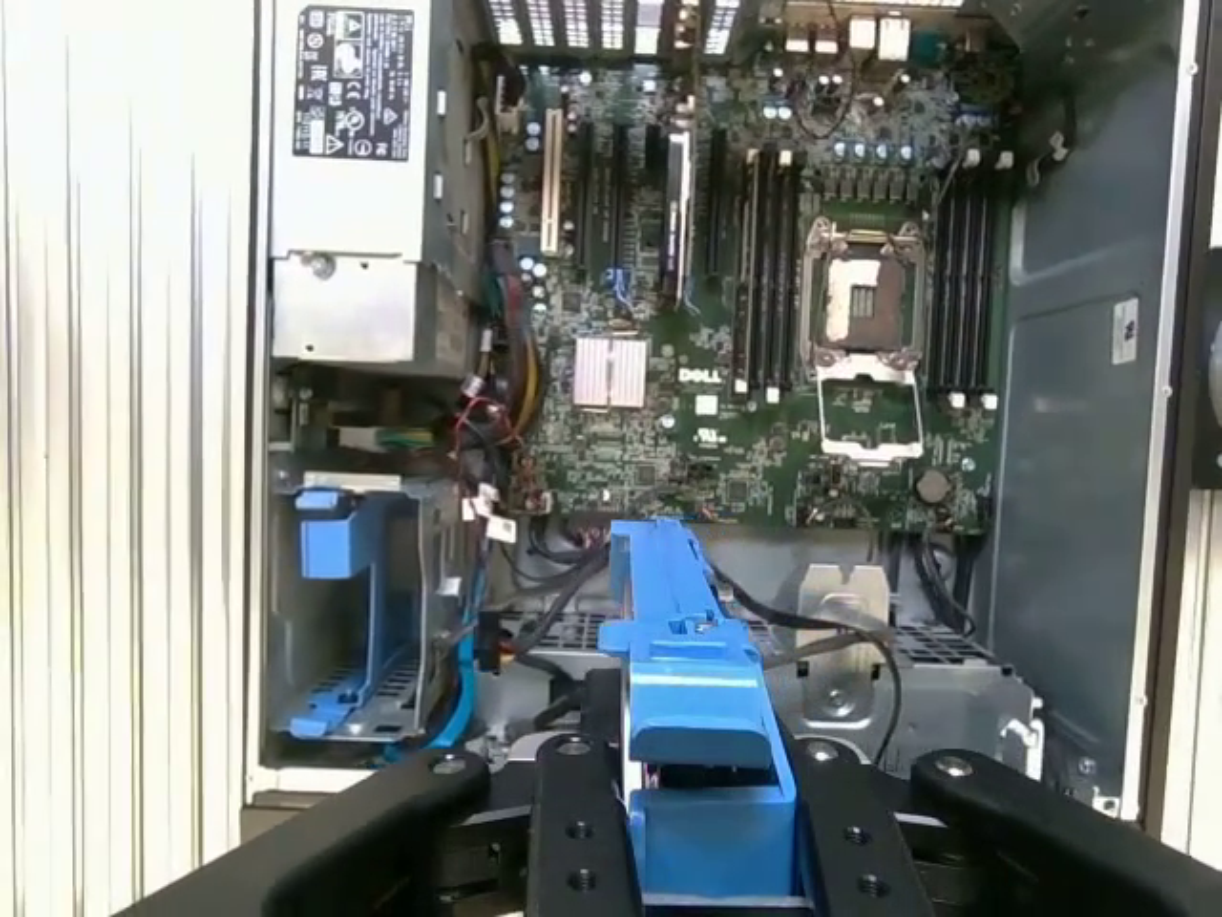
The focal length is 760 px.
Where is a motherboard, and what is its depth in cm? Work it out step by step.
Position in the image: (757, 243)
Endpoints: (740, 522), (758, 45)
Size in the image = sqrt((758 - 740)^2 + (522 - 45)^2) = 477 px
Real size ≈ 30.1 cm
Depth = focal length * real size / size in the image = 760 * 30.1 / 477 = 48.0 cm
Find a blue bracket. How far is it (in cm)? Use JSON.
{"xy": [711, 841], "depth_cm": 10.1}
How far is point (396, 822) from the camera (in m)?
0.096
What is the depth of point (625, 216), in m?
0.478
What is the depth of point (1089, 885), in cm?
8.9
